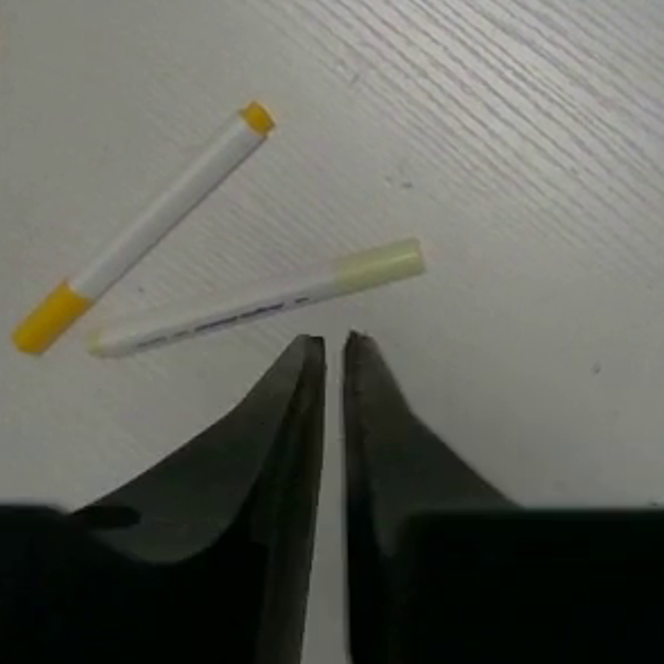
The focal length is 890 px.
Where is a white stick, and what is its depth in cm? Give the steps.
Pixel: (360, 272)
Endpoints: (89, 349), (421, 254)
Span in the image = sqrt((421 - 89)^2 + (349 - 254)^2) = 345 px
True span: about 12.5 cm
Distance from the camera = focal length * true span / span in the image = 890 * 12.5 / 345 = 32.2 cm
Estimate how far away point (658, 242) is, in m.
0.30
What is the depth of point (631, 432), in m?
0.30
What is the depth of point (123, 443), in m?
0.32
